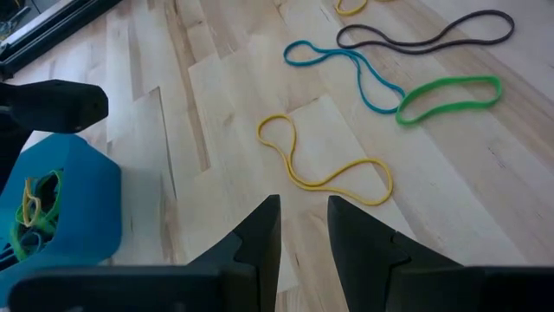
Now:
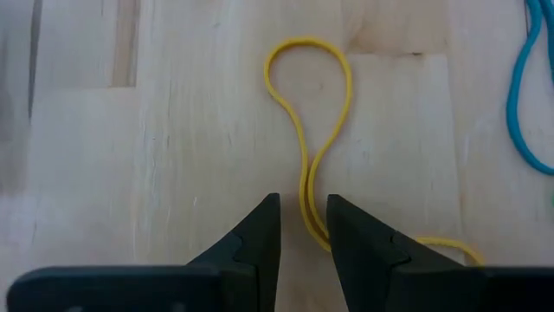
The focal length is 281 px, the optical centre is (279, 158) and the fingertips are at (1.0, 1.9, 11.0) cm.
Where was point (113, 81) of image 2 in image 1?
[201, 169]
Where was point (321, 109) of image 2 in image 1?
[285, 139]
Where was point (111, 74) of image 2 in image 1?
[201, 167]
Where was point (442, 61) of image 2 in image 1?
[327, 96]
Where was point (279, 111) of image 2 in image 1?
[269, 149]
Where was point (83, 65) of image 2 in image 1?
[190, 169]
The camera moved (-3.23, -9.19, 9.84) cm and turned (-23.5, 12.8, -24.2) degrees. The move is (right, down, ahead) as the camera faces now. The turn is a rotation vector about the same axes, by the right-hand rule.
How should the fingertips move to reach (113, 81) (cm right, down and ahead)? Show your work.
Same point in image 1: (201, 169)
Lens distortion: small
Without the rotation = (201, 169) rotated by (23.5, -12.8, 24.2) degrees = (147, -10)
Parallax in y = -10 - 81 = -91 px
Pixels from centre = -10 - 158 = -168 px
Depth = (focal length × move down - pixels from centre × move ahead) / parallax = (281 × (-9.19) - (-168) × 9.84) / (-91) = (-2582.39 - (-1653.12)) / (-91) = -929.27 / (-91) = 10.2 cm
Right of the camera = (x - centre x) × depth / focal length = (113 - 279) × 10.2 / 281 = -6.0 cm
Down from the camera = (y - centre y) × depth / focal length = (81 - 158) × 10.2 / 281 = -2.8 cm
Offset = (right, down, depth) - fingertips = (-6.0, -2.8, 10.2) - (1.0, 1.9, 11.0) = (-7.0, -4.7, -0.8) cm
Between the fingers? no
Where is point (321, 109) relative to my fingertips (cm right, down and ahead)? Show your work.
Same point in image 1: (285, 139)
Lens distortion: small
Without the rotation = (285, 139) rotated by (23.5, -12.8, 24.2) degrees = (255, 5)
Parallax in y = 5 - 109 = -104 px
Pixels from centre = 5 - 158 = -153 px
Depth = (focal length × move down - pixels from centre × move ahead) / parallax = (281 × (-9.19) - (-153) × 9.84) / (-104) = (-2582.39 - (-1505.52)) / (-104) = -1076.87 / (-104) = 10.4 cm
Right of the camera = (x - centre x) × depth / focal length = (321 - 279) × 10.4 / 281 = 1.6 cm
Down from the camera = (y - centre y) × depth / focal length = (109 - 158) × 10.4 / 281 = -1.8 cm
Offset = (right, down, depth) - fingertips = (1.6, -1.8, 10.4) - (1.0, 1.9, 11.0) = (0.6, -3.7, -0.6) cm
Between the fingers? no
